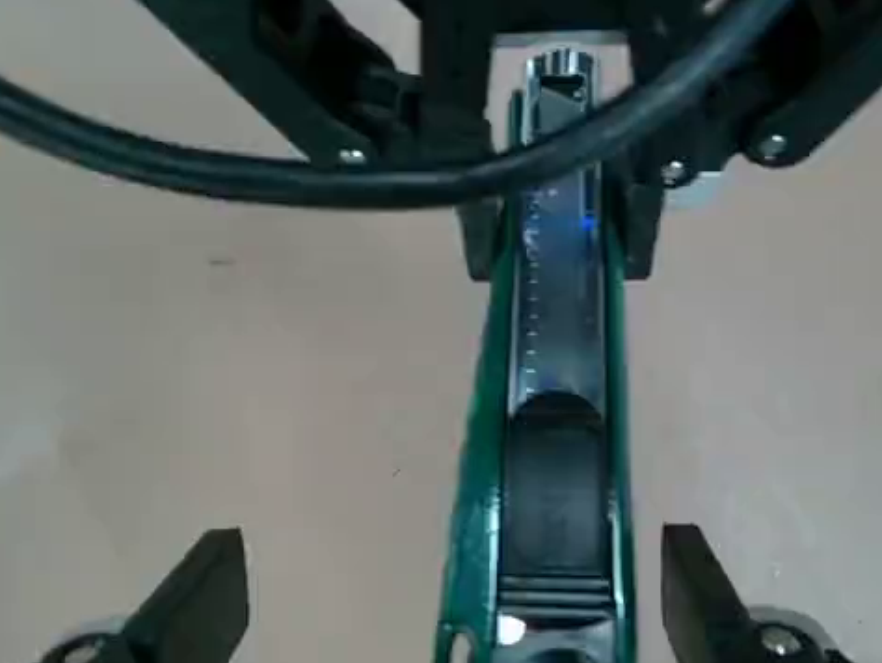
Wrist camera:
Could you tell me how far to the left or right the utility knife at pixel (542, 446) is from the fingers? In centimetres, please.
right: 1.7 cm
